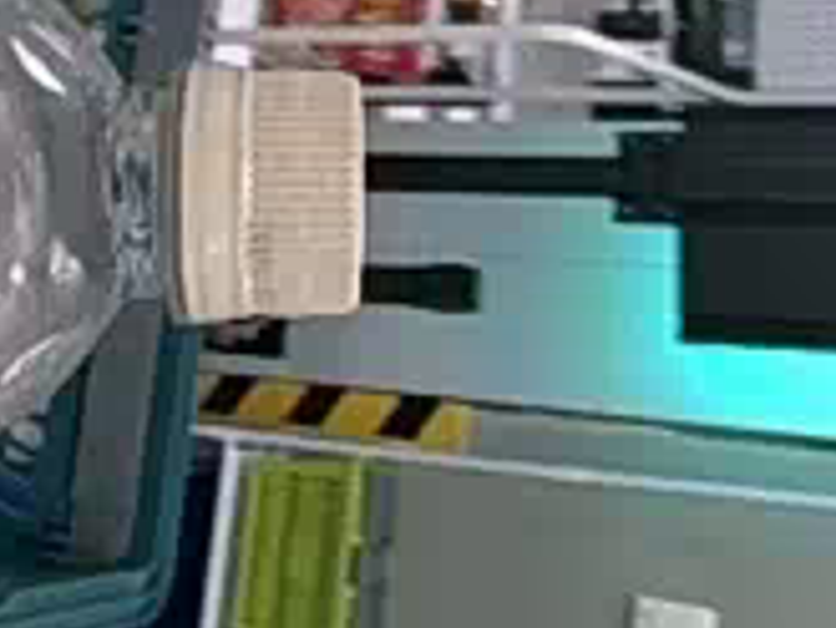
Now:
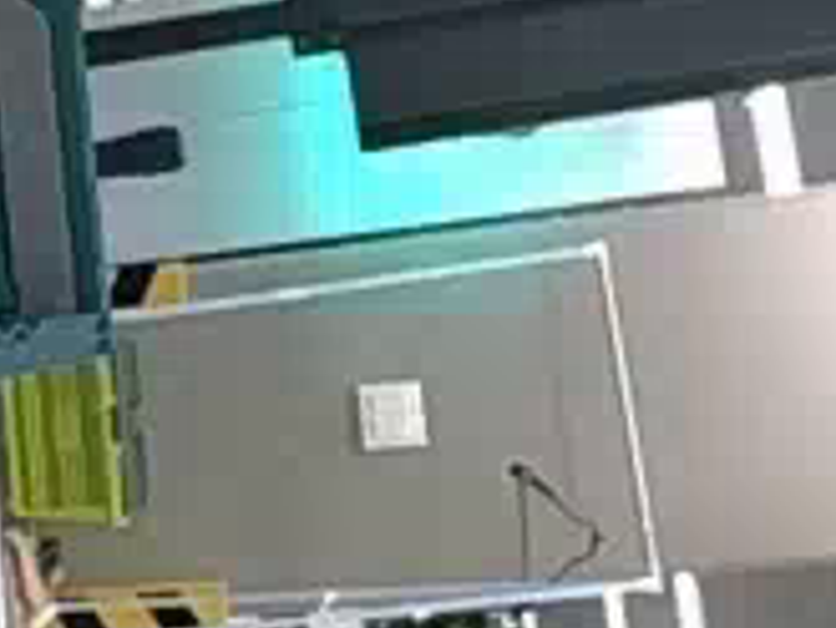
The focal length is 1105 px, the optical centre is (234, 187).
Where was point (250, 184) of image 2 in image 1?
[559, 340]
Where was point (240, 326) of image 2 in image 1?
[516, 492]
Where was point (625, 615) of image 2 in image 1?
out of view
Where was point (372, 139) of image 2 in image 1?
[692, 330]
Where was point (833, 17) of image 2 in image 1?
out of view
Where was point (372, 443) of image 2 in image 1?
out of view
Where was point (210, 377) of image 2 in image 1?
[472, 538]
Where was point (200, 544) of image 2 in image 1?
out of view
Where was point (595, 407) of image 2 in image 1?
out of view
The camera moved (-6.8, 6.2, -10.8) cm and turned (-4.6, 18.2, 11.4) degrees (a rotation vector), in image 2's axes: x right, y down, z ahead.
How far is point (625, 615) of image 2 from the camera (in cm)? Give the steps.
In image 1: out of view, so can't triangulate
Depth ≈ 446.2 cm
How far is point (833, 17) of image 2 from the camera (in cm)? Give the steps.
In image 1: out of view, so can't triangulate
Depth ≈ 146.6 cm
